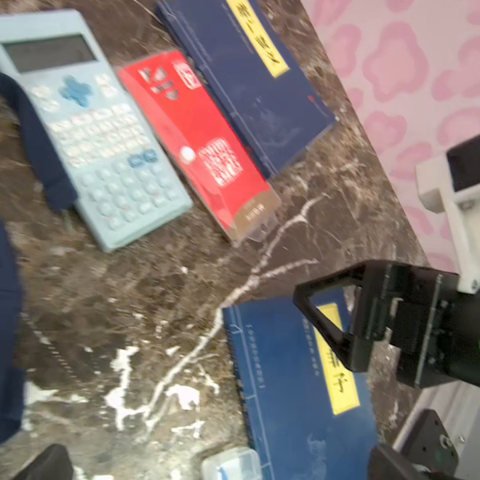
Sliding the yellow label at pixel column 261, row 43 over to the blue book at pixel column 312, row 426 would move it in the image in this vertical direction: down.
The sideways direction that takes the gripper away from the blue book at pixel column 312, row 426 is left.
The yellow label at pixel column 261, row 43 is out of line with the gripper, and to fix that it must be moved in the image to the left.
